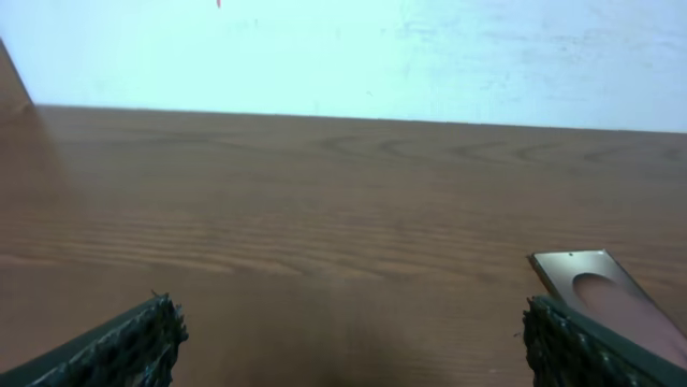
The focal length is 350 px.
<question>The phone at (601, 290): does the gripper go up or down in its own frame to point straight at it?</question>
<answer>Down</answer>
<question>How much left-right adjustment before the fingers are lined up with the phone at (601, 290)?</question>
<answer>219 mm right</answer>
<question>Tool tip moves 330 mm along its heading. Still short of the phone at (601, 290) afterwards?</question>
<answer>No</answer>
